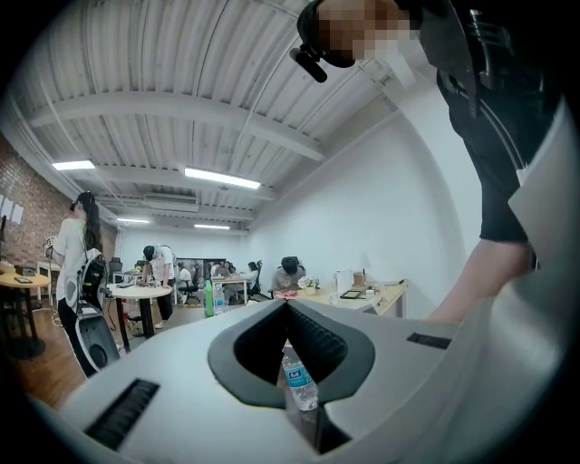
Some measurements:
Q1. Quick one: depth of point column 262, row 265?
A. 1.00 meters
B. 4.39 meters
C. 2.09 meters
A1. B

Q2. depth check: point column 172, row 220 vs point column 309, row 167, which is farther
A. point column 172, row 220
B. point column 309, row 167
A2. A

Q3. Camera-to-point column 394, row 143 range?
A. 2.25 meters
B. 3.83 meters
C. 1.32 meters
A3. C

